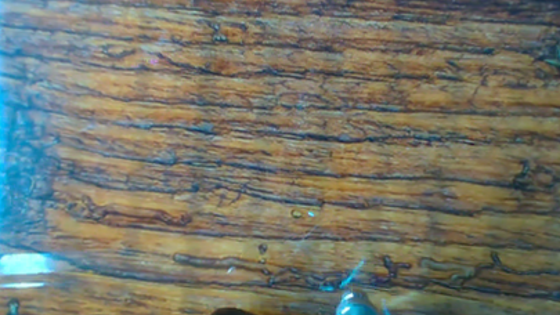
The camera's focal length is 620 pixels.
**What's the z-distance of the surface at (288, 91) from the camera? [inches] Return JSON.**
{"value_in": 16}

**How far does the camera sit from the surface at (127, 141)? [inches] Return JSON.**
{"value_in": 16}

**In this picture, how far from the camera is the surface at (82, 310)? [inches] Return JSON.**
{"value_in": 17}

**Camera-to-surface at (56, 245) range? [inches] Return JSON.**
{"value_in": 17}

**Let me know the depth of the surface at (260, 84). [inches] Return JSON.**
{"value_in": 16}

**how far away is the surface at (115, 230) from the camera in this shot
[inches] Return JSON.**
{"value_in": 17}

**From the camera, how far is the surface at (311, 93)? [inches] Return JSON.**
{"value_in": 16}

